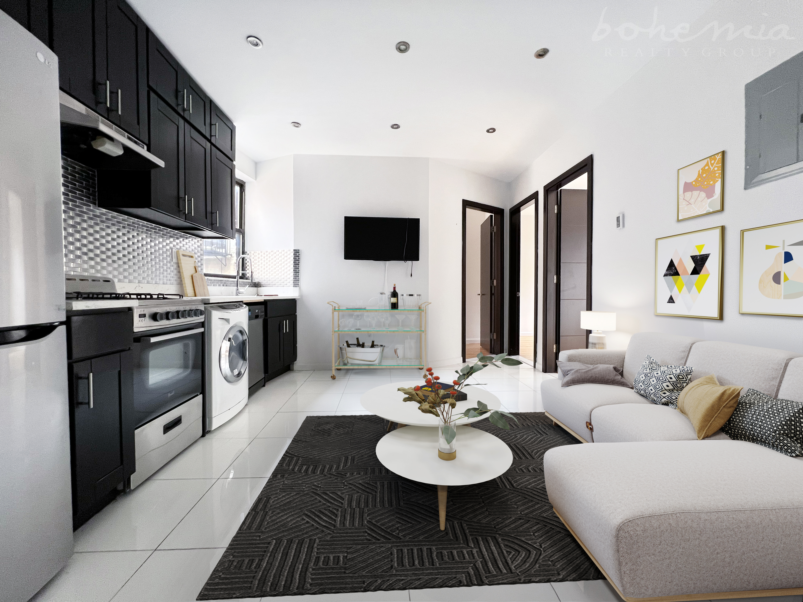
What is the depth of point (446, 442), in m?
1.572
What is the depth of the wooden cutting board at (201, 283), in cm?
329.9
